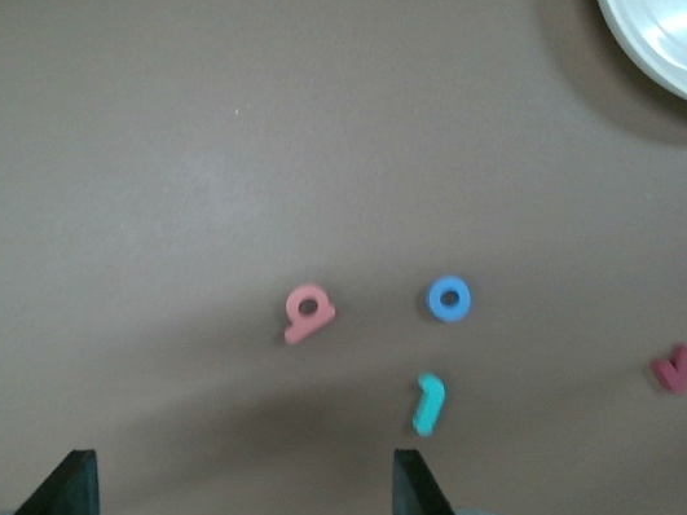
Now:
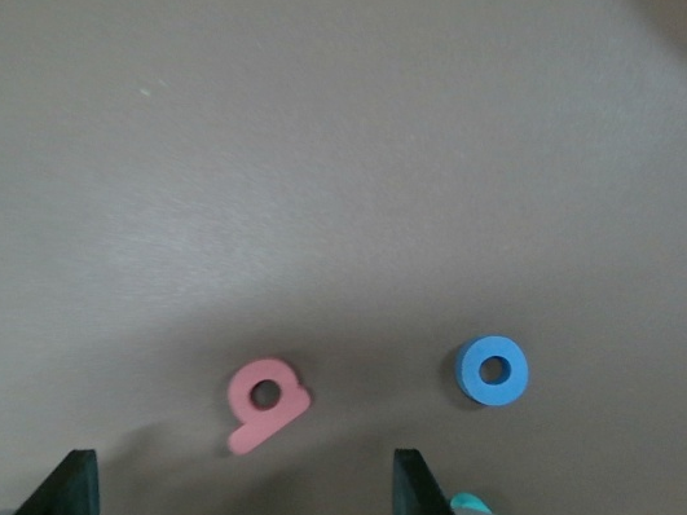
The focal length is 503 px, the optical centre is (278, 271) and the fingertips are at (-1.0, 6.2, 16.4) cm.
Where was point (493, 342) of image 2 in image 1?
[450, 281]
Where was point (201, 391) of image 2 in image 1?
[267, 304]
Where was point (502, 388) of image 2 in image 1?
[454, 311]
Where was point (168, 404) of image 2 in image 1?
[246, 311]
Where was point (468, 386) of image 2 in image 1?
[433, 309]
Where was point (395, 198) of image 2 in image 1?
[394, 187]
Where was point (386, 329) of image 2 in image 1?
[383, 270]
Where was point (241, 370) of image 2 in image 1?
[294, 291]
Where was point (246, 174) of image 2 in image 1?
[300, 167]
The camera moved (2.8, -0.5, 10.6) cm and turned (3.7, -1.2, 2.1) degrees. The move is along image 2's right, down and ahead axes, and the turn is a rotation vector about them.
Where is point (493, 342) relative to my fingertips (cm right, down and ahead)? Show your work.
Match in image 1: (450, 281)
Lens distortion: small
With the camera's turn undone = (450, 281) rotated by (-3.7, 1.2, -2.1) degrees = (463, 307)
Parallax in y = 307 − 342 = -35 px
Pixels from centre = 307 − 271 = 36 px
Depth = (focal length × move down − pixels from centre × move ahead) / parallax = (503 × (-0.5) − 36 × 10.6) / (-35) = (-251.5 − 381.6) / (-35) = -633.1 / (-35) = 18.1 cm
Right of the camera = (x − centre x) × depth / focal length = (493 − 278) × 18.1 / 503 = 7.7 cm
Down from the camera = (y − centre y) × depth / focal length = (342 − 271) × 18.1 / 503 = 2.6 cm
From the fingertips = (right, down, depth) − fingertips = (7.7, 2.6, 18.1) − (-1.0, 6.2, 16.4) = (8.7, -3.6, 1.7) cm
Between the fingers? no
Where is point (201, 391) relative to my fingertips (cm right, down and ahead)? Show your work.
Match in image 1: (267, 304)
Lens distortion: small
With the camera's turn undone = (267, 304) rotated by (-3.7, 1.2, -2.1) degrees = (279, 337)
Parallax in x = 279 − 201 = 78 px
Pixels from centre = 279 − 278 = 1 px
Depth = (focal length × move right − pixels from centre × move ahead) / parallax = (503 × 2.8 − 1 × 10.6) / 78 = (1408.4 − 10.6) / 78 = 1397.8 / 78 = 17.9 cm
Right of the camera = (x − centre x) × depth / focal length = (201 − 278) × 17.9 / 503 = -2.7 cm
Down from the camera = (y − centre y) × depth / focal length = (391 − 271) × 17.9 / 503 = 4.3 cm
From the fingertips = (right, down, depth) − fingertips = (-2.7, 4.3, 17.9) − (-1.0, 6.2, 16.4) = (-1.7, -1.9, 1.5) cm
Between the fingers? no
